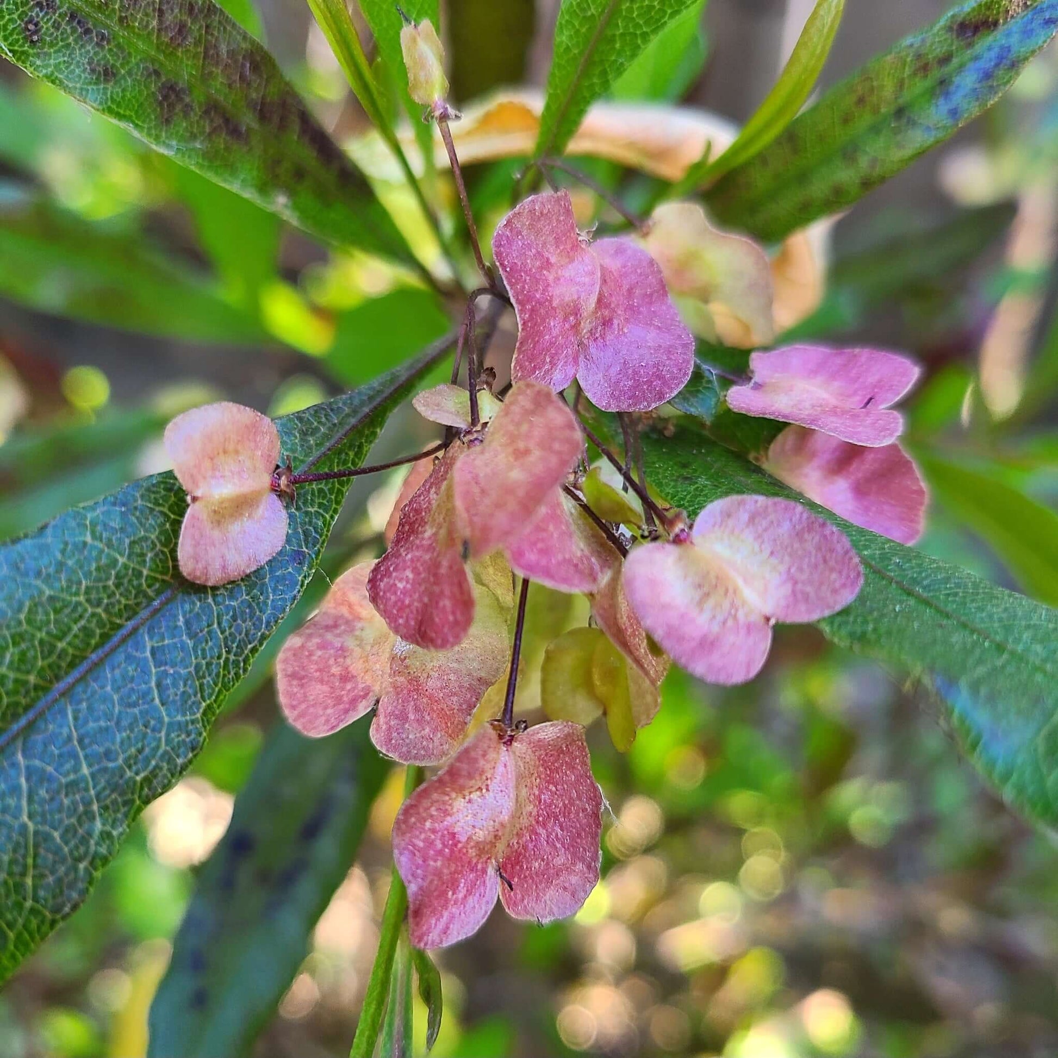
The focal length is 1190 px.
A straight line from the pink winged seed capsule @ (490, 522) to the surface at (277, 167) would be 5.6cm long.
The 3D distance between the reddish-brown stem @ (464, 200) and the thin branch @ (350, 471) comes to 2.6cm.
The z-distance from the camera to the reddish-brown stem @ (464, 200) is 10.4cm.
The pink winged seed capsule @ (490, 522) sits 8.5cm from the camera.
